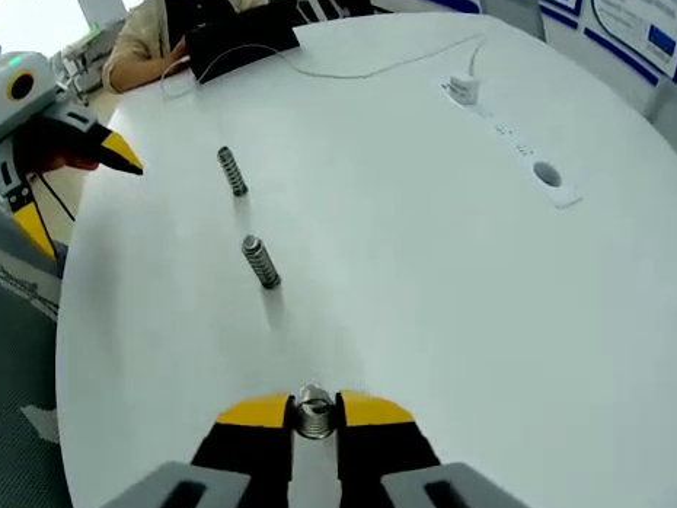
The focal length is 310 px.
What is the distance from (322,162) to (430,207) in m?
0.125

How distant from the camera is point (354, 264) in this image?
9.92 inches

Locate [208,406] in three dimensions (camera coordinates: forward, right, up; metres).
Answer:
(0.193, -0.094, -0.115)

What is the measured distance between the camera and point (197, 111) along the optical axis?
422mm

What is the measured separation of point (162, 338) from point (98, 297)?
107 millimetres

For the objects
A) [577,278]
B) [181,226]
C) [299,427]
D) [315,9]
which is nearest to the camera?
[299,427]

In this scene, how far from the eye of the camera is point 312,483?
162mm

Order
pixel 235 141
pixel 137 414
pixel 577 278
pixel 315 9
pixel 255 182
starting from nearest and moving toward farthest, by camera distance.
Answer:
pixel 137 414 < pixel 577 278 < pixel 255 182 < pixel 235 141 < pixel 315 9

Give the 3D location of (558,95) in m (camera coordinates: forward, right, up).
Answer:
(0.411, 0.423, 0.294)

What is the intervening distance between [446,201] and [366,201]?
0.079 metres

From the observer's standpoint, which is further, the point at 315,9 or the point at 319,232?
the point at 315,9

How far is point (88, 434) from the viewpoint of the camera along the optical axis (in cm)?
16.9

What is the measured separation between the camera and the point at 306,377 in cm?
20.4

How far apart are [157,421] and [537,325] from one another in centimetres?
31.4

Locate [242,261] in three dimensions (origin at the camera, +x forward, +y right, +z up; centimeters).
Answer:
(26.0, -8.4, -0.7)

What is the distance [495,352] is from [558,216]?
0.174m

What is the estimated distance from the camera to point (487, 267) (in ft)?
0.792

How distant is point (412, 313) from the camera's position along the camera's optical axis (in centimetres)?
22.5

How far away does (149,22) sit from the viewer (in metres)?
0.556

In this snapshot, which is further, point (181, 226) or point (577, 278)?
point (181, 226)

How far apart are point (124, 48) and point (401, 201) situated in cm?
86.0

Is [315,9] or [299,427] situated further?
[315,9]

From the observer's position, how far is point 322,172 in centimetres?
31.2
